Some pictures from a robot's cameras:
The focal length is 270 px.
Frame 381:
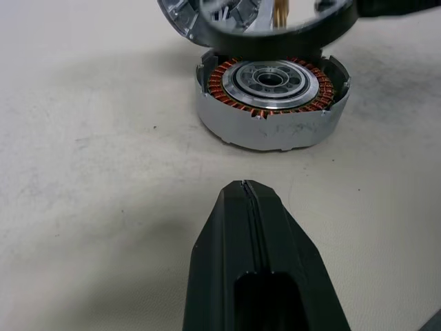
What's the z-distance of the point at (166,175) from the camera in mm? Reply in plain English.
146 millimeters or so.

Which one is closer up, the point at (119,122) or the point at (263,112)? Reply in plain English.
The point at (263,112) is closer.

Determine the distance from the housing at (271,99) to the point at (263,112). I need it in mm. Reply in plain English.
roughly 11 millimeters

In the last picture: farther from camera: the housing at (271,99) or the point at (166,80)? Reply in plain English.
I think the point at (166,80).

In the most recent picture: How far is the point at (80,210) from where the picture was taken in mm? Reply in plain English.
Somewhere near 131 millimeters.

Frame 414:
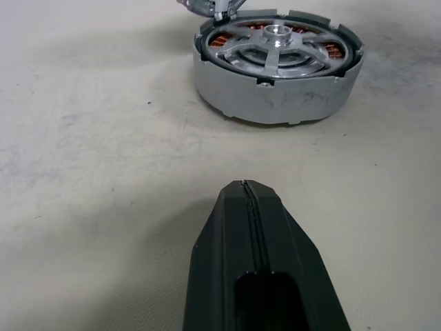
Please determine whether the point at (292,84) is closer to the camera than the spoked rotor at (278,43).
Yes.

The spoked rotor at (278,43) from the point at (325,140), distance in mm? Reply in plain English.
It's about 65 millimeters.

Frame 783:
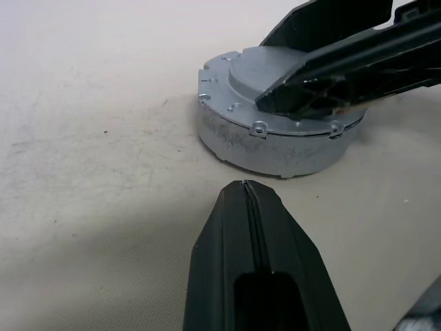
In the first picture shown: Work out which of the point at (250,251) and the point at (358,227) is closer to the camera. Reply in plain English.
The point at (250,251) sits closer.

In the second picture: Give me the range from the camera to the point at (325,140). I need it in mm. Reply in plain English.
136 millimeters.

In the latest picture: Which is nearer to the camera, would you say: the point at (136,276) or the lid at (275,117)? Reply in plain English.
That's the point at (136,276).

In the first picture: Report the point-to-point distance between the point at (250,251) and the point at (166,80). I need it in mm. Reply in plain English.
About 178 millimeters apart.

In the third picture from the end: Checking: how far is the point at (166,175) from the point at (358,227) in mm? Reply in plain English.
My estimate is 98 millimeters.

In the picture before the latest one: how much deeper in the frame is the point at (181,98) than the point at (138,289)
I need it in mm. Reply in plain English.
The point at (181,98) is farther by 74 millimeters.

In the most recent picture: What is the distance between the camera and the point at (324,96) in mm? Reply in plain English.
105 millimeters, roughly.

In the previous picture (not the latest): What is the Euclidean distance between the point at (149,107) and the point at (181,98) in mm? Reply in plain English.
Just about 20 millimeters.

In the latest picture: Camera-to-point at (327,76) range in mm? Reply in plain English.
97 millimeters or so.

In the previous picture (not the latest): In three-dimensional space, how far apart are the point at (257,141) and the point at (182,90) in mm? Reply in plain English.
Close to 63 millimeters.

